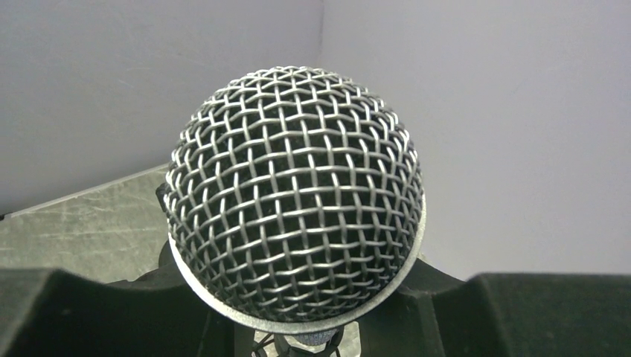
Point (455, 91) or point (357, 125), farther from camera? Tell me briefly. Point (455, 91), it's more distant.
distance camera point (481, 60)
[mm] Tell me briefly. 366 millimeters from the camera.
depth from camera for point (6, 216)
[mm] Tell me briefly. That's 571 millimeters.
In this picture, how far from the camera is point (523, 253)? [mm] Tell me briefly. 392 millimeters.
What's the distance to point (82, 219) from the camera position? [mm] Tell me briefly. Roughly 559 millimeters.
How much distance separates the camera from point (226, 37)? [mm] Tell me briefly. 561 millimeters from the camera.
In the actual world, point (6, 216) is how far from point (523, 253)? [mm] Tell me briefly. About 830 millimeters, straight-line.
